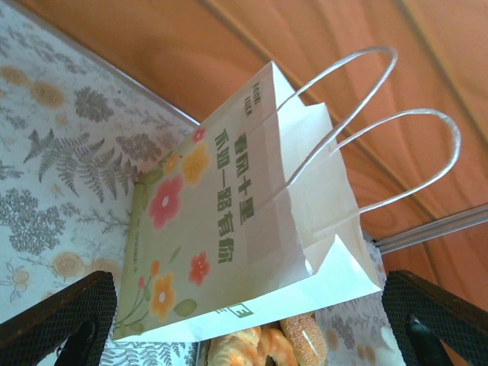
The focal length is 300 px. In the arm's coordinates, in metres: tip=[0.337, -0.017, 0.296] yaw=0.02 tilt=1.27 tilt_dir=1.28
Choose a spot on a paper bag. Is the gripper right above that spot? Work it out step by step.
Paper bag: at (252, 221)
Going straight down, the gripper lands: below the image
Gap right in the image ~ 0.070 m
Gap up in the image ~ 0.083 m
Image right, in the arm's axes = (cos(yaw), sin(yaw)) = (cos(0.02), sin(0.02)) = (1.000, 0.020)
Image up, in the arm's axes = (-sin(yaw), cos(yaw)) = (-0.020, 1.000)
Move = gap right * image right + gap up * image up = 0.070 * (1.000, 0.020) + 0.083 * (-0.020, 1.000) = (0.068, 0.084) m
New position = tip + move = (0.337, -0.017) + (0.068, 0.084) = (0.405, 0.067) m
Length of the move = sqrt(0.068**2 + 0.084**2) = 0.108 m
Lined up (within 0.02 m)? 0.108 >= 0.02, so no
